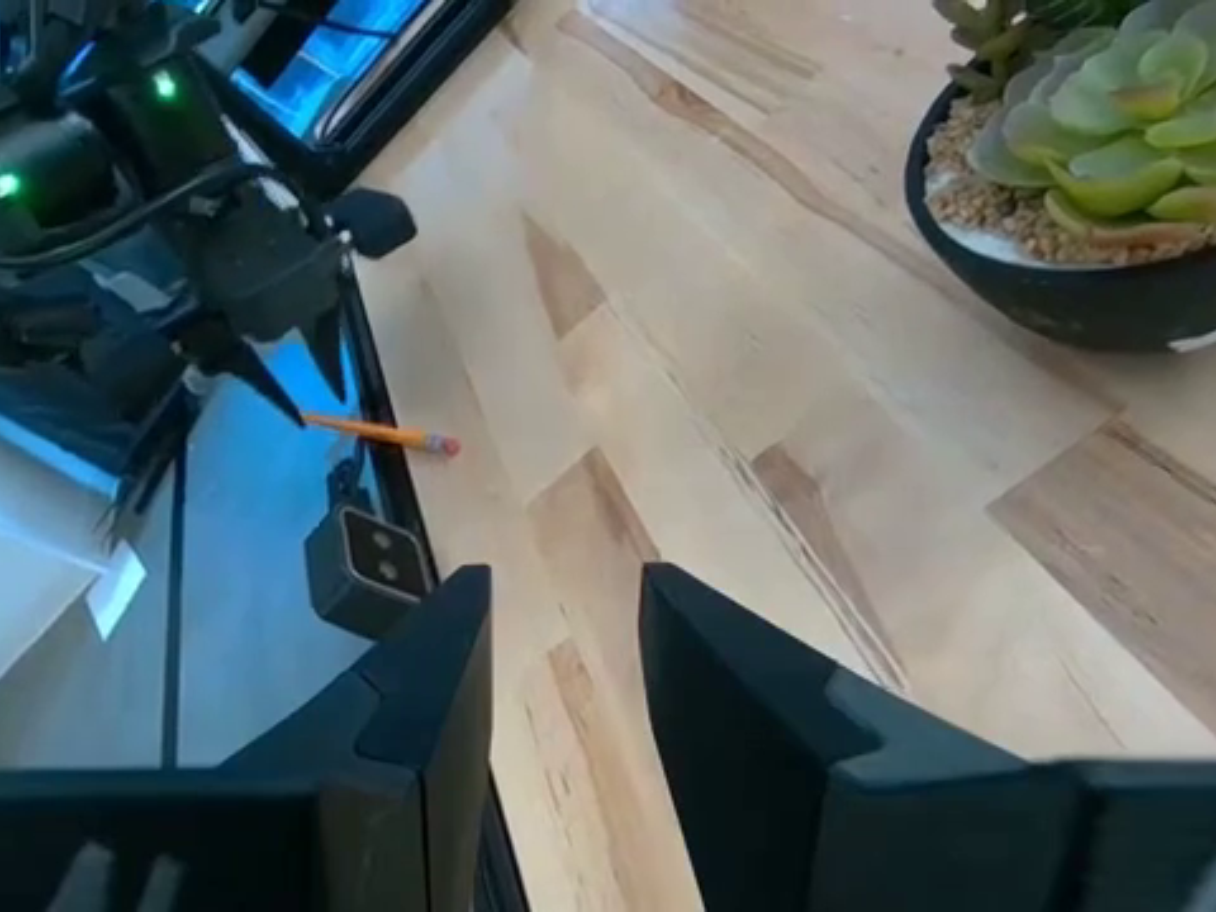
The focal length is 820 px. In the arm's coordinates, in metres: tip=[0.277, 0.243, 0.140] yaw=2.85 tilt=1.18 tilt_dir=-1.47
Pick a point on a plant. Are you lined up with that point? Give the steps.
Plant: at (1136, 127)
Going straight down, the gripper lands at: (971, 817)
Error right in the image ≈ 0.093 m
Error up in the image ≈ 0.103 m
Image right, in the arm's axes = (cos(yaw), sin(yaw)) = (cos(2.85), sin(2.85)) = (-0.958, 0.287)
Image up, in the arm's axes = (-sin(yaw), cos(yaw)) = (-0.287, -0.958)
Move = error right · image right + error up · image up = 0.093 · (-0.958, 0.287) + 0.103 · (-0.287, -0.958) = (-0.119, -0.072) m
Goal = tip + move = (0.277, 0.243) + (-0.119, -0.072) = (0.158, 0.171) m
Length of the move = √((-0.119)² + (-0.072)²) = 0.139 m
Lined up (within 0.02 m)? 0.139 ≥ 0.02, so no
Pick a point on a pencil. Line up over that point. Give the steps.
Pencil: at (411, 439)
Going straight down, the gripper lands at: (971, 817)
Error right in the image ≈ -0.199 m
Error up in the image ≈ 0.218 m
Image right, in the arm's axes = (cos(yaw), sin(yaw)) = (cos(2.85), sin(2.85)) = (-0.958, 0.287)
Image up, in the arm's axes = (-sin(yaw), cos(yaw)) = (-0.287, -0.958)
Move = error right · image right + error up · image up = -0.199 · (-0.958, 0.287) + 0.218 · (-0.287, -0.958) = (0.128, -0.266) m
Goal = tip + move = (0.277, 0.243) + (0.128, -0.266) = (0.405, -0.023) m
Length of the move = √(0.128² + (-0.266)²) = 0.295 m
Already lined up (within 0.02 m)? 0.295 ≥ 0.02, so no
